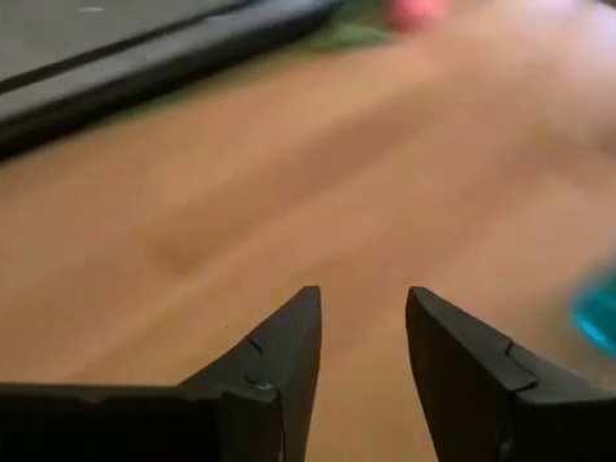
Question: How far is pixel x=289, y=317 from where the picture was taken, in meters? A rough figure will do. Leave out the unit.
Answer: 0.09

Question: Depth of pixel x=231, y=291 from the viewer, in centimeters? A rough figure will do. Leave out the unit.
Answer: 27

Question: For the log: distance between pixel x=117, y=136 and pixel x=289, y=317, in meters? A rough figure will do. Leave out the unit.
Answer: 0.29

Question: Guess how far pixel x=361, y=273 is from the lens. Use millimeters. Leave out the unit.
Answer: 289

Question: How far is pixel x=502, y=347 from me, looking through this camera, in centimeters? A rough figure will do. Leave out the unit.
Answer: 7

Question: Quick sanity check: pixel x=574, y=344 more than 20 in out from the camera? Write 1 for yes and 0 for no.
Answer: 0

